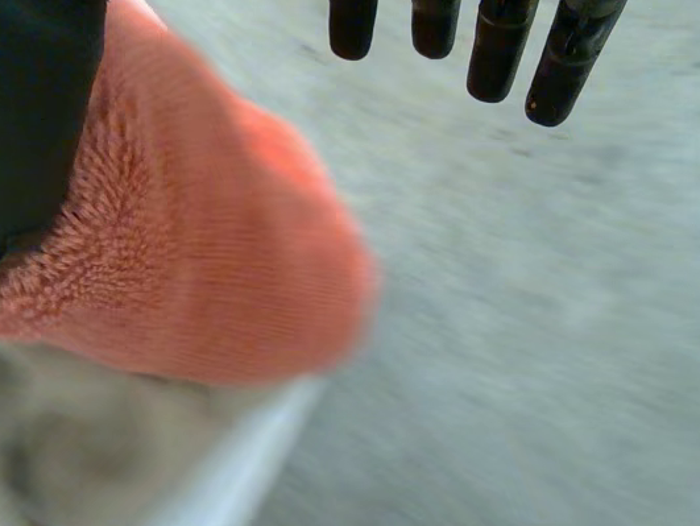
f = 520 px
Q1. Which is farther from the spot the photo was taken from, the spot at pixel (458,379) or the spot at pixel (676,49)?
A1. spot at pixel (458,379)

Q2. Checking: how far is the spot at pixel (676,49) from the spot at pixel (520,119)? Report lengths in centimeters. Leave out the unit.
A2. 15.0

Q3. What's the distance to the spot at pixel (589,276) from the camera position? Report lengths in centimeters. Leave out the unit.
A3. 56.7

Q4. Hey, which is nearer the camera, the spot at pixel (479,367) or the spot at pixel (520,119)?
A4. spot at pixel (520,119)

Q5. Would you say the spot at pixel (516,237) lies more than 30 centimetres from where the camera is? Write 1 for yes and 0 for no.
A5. 1

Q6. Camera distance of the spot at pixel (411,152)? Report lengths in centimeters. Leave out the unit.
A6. 57.0

